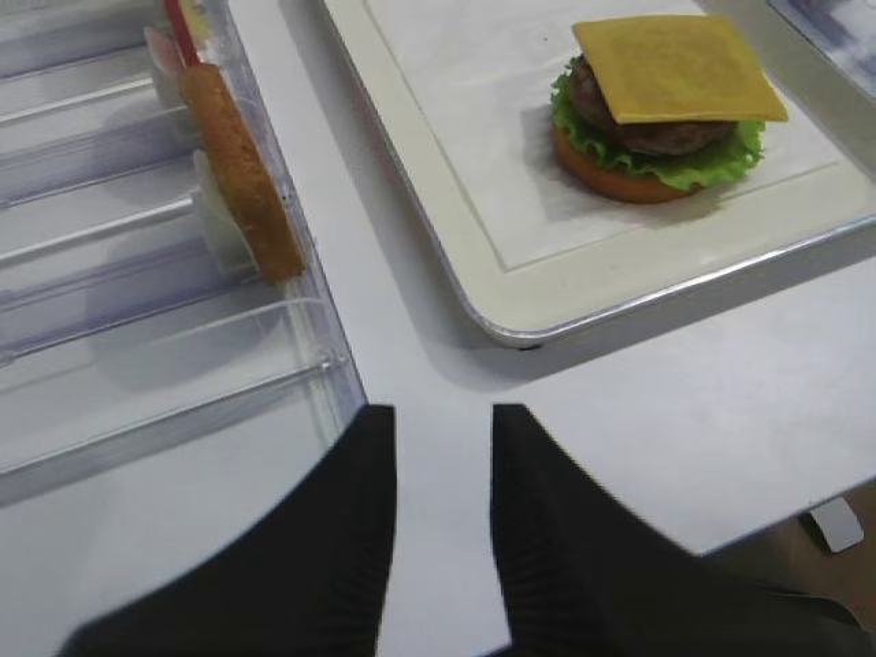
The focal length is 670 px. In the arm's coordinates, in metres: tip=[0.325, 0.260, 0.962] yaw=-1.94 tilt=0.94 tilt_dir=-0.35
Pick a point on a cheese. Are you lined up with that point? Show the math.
Cheese: pixel (678, 66)
Going straight down, the gripper lands at: (456, 595)
Gap right in the picture ≈ 0.121 m
Gap up in the picture ≈ 0.240 m
Picture right, in the arm's axes = (cos(yaw), sin(yaw)) = (cos(-1.94), sin(-1.94)) = (-0.361, -0.933)
Picture up, in the arm's axes = (-sin(yaw), cos(yaw)) = (0.933, -0.361)
Move = gap right · picture right + gap up · picture up = 0.121 · (-0.361, -0.933) + 0.240 · (0.933, -0.361) = (0.180, -0.200) m
New position = tip + move = (0.325, 0.260) + (0.180, -0.200) = (0.505, 0.060) m
Length of the move = √(0.180² + (-0.200)²) = 0.269 m
Lined up (within 0.02 m)? 0.269 ≥ 0.02, so no
